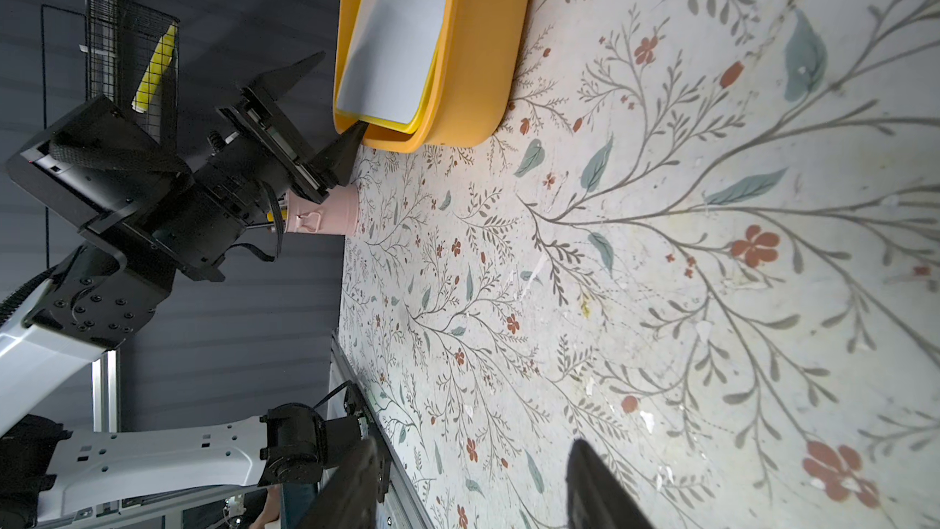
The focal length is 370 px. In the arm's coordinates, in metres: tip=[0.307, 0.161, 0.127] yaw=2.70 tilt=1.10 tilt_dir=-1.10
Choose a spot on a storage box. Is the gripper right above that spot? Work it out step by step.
Storage box: at (479, 44)
Going straight down, the gripper lands at: (711, 396)
Offset right in the picture ≈ -0.107 m
Offset up in the picture ≈ 0.193 m
Picture right, in the arm's axes = (cos(yaw), sin(yaw)) = (cos(2.70), sin(2.70)) = (-0.904, 0.427)
Picture up, in the arm's axes = (-sin(yaw), cos(yaw)) = (-0.427, -0.904)
Move = offset right × picture right + offset up × picture up = -0.107 × (-0.904, 0.427) + 0.193 × (-0.427, -0.904) = (0.014, -0.220) m
New position = tip + move = (0.307, 0.161) + (0.014, -0.220) = (0.321, -0.059) m
Distance to move = √(0.014² + (-0.220)²) = 0.220 m
Lined up (within 0.02 m)? 0.220 ≥ 0.02, so no
